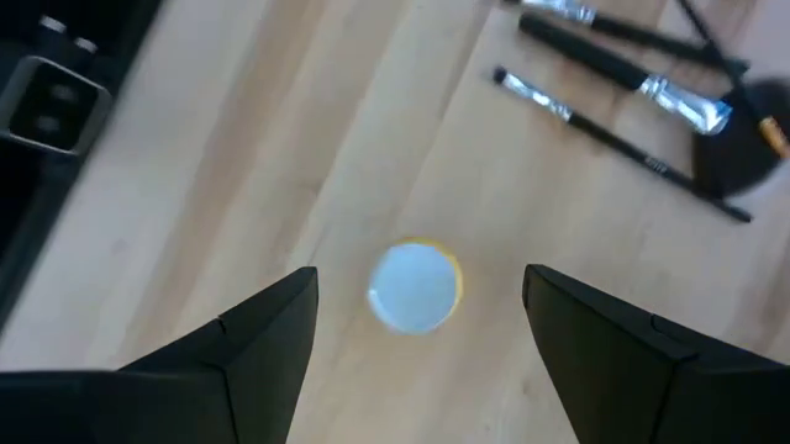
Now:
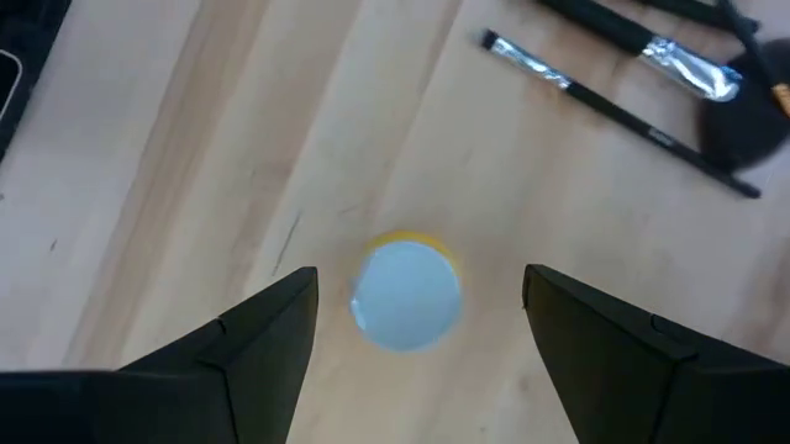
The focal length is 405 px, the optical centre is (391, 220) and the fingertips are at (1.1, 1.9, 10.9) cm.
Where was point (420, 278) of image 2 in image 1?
[426, 271]
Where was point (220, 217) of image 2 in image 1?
[259, 224]
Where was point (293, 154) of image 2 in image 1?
[325, 171]
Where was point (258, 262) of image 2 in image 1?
[290, 263]
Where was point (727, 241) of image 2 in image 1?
[721, 260]
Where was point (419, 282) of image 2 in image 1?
[425, 274]
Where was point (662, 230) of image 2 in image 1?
[658, 248]
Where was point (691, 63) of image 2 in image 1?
[684, 99]
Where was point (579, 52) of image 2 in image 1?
[581, 87]
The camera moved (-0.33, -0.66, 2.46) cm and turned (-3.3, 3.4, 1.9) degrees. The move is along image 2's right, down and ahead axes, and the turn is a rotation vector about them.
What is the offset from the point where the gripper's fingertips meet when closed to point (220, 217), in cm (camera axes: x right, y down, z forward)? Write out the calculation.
Same point in image 1: (259, 224)
Lens distortion: small, but the point shifts too little to triangulate reliably
Depth by eye ≈ 19.8 cm
Right of the camera = (x - centre x) * depth / focal length = (220 - 391) * 19.8 / 405 = -8.4 cm
Down from the camera = (y - centre y) * depth / focal length = (217 - 220) * 19.8 / 405 = -0.1 cm
From the fingertips = (right, down, depth) - fingertips = (-8.4, -0.1, 19.8) - (1.1, 1.9, 10.9) = (-9.5, -2.0, 8.9) cm
Is that point where the fingertips would close? no
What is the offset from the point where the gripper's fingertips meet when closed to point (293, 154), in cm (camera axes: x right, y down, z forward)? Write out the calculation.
Same point in image 1: (325, 171)
Lens distortion: small
Without the rotation = (325, 171) rotated by (3.3, -3.4, -1.9) degrees = (297, 149)
Disparity in y = 149 - 154 = -5 px, too small to triangulate
Depth by eye ≈ 19.8 cm
Right of the camera = (x - centre x) * depth / focal length = (293 - 391) * 19.8 / 405 = -4.8 cm
Down from the camera = (y - centre y) * depth / focal length = (154 - 220) * 19.8 / 405 = -3.2 cm
From the fingertips = (right, down, depth) - fingertips = (-4.8, -3.2, 19.8) - (1.1, 1.9, 10.9) = (-5.9, -5.1, 8.9) cm
Is that point where the fingertips would close? no
